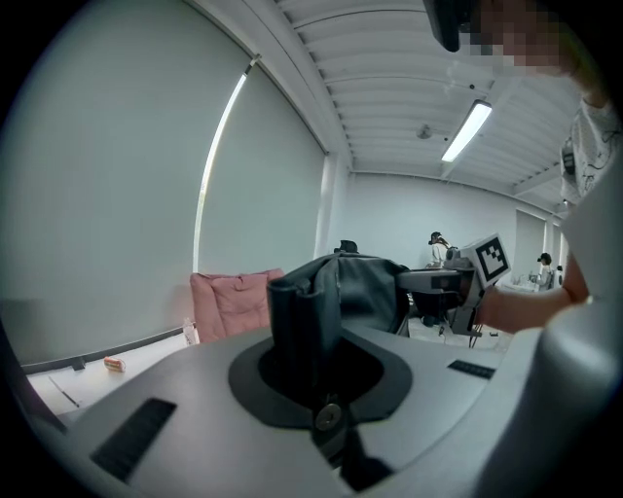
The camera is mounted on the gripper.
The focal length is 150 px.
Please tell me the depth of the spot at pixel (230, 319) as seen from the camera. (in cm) 69 centimetres.
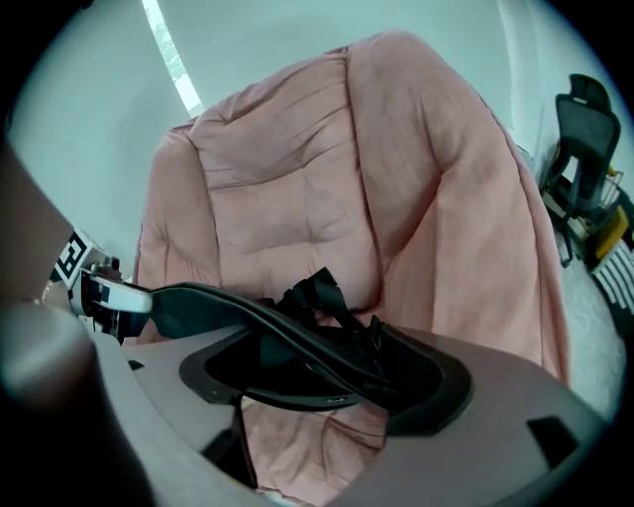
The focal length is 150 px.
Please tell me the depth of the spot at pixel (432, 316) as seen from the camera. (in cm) 10 centimetres.
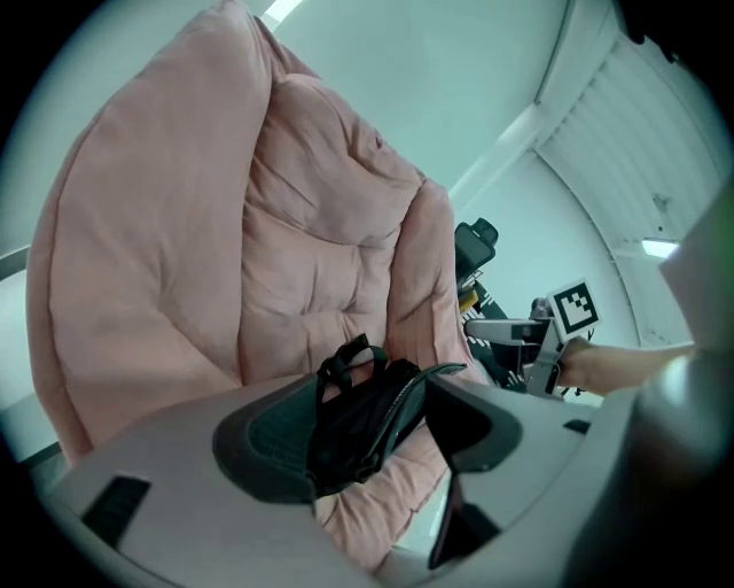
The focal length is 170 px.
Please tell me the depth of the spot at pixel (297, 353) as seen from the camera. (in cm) 27 centimetres.
